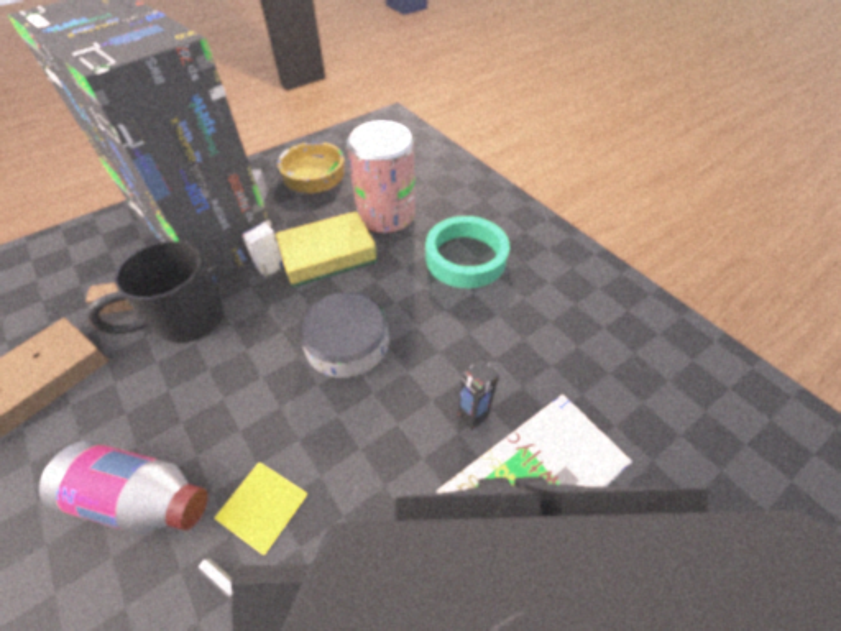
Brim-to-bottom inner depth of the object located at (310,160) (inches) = 0.7
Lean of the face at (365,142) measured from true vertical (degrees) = 89
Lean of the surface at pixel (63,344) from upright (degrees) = 90
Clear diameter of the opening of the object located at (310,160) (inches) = 3.3
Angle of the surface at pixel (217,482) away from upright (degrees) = 90
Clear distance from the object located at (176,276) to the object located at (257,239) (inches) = 2.0
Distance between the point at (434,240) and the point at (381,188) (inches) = 3.3
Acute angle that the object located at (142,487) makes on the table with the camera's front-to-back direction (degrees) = 75
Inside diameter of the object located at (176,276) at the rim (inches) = 2.9
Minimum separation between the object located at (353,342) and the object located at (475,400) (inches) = 3.6
